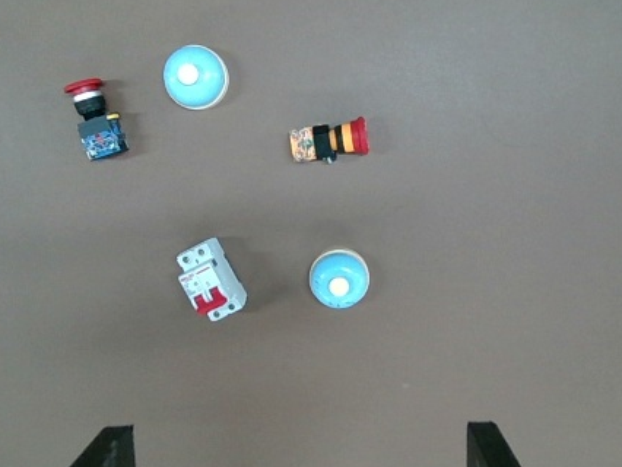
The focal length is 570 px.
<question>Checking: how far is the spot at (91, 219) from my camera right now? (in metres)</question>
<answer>0.620</answer>
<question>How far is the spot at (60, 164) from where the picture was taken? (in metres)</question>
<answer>0.611</answer>
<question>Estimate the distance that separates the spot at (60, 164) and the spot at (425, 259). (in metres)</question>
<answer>0.403</answer>
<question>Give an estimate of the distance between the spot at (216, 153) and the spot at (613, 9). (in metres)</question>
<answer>0.431</answer>
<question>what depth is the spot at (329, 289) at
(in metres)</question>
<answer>0.580</answer>
